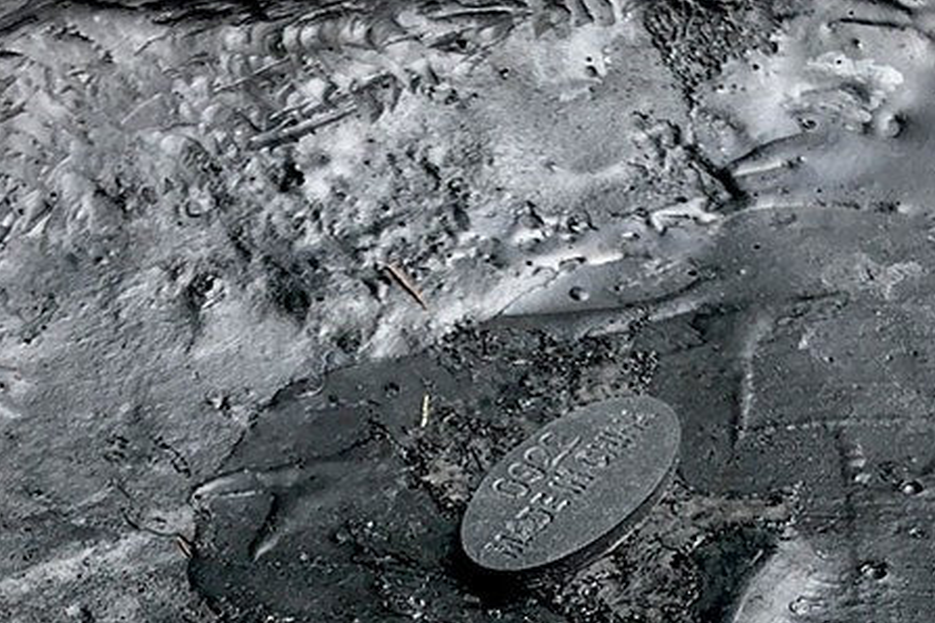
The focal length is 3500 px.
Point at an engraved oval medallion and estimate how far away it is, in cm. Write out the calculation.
Position in the image: (572, 488)
Edge pixels: (469, 559), (676, 410)
Apparent size = √((676 - 469)² + (559 - 410)²) = 255 px
Real size ≈ 5.0 cm
Depth = focal length · real size / apparent size = 3500 · 5.0 / 255 = 68.6 cm
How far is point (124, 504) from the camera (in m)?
0.688
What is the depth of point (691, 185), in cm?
74.6
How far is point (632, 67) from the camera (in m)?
0.750
